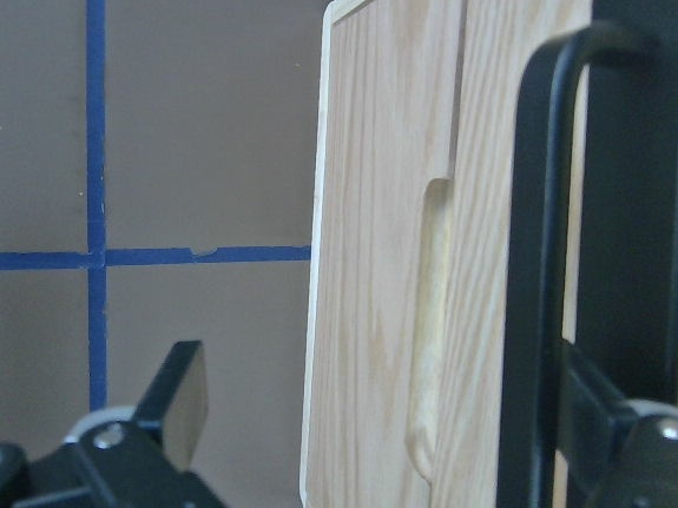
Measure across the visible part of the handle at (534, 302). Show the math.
True size ≈ 11.5 cm
Opposite edges: (496, 483), (593, 23)
Size in the image = √((593 - 496)² + (483 - 23)²) = 470 px
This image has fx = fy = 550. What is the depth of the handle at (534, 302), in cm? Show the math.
Depth = focal length × true size / size in the image = 550 × 11.5 / 470 = 13.5 cm
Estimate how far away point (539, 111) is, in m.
0.124
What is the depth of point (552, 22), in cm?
16.4
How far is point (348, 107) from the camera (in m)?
0.312
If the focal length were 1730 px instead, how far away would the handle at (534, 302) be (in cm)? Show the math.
Depth = focal length × true size / size in the image = 1730 × 11.5 / 470 = 42.3 cm
